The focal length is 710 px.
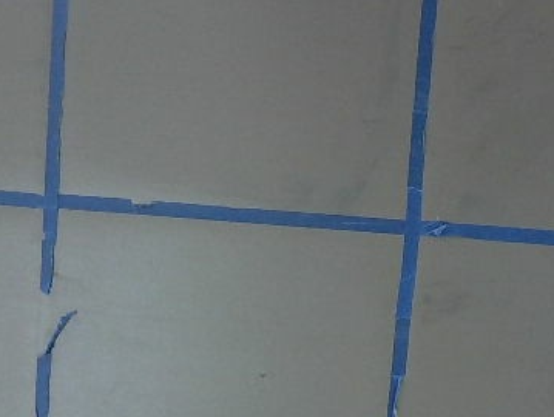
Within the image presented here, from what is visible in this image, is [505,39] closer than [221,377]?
Yes

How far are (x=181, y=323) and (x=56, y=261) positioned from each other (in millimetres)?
96

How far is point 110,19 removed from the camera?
49.8 cm

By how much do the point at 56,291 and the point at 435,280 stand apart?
0.26m

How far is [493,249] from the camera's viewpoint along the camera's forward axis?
1.550ft

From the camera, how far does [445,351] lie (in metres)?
0.48

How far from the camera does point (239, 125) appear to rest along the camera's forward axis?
49.0 cm

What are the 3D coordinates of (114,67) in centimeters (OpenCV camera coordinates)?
(-10.8, -9.4, 49.9)

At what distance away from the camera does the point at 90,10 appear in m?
0.50

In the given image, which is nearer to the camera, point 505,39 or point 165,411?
point 505,39

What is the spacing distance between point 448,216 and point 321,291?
0.328ft

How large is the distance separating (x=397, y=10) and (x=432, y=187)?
0.12 m

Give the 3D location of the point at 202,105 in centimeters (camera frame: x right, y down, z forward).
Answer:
(-4.9, -6.9, 49.2)

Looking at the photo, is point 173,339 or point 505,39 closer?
point 505,39

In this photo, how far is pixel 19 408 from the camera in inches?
20.32

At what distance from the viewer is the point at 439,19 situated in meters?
0.47

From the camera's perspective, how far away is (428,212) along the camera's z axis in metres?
0.48

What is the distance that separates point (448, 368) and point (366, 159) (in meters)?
0.15

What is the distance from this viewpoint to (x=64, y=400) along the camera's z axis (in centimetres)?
51.2

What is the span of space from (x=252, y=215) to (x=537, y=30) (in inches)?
8.92

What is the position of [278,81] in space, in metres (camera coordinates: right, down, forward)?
(0.002, -0.085, 0.486)
